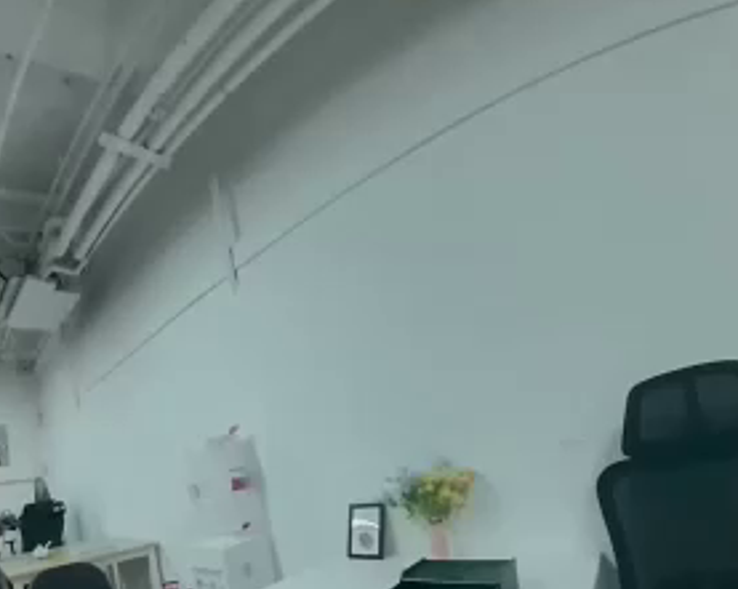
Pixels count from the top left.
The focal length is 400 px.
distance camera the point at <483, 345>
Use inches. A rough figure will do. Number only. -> 51
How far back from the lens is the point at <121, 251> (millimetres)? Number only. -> 2924
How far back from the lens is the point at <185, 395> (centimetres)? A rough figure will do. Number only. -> 210
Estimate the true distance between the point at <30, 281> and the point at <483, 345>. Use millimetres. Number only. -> 3172
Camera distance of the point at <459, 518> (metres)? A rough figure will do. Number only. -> 1.17
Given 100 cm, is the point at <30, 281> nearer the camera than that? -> nope
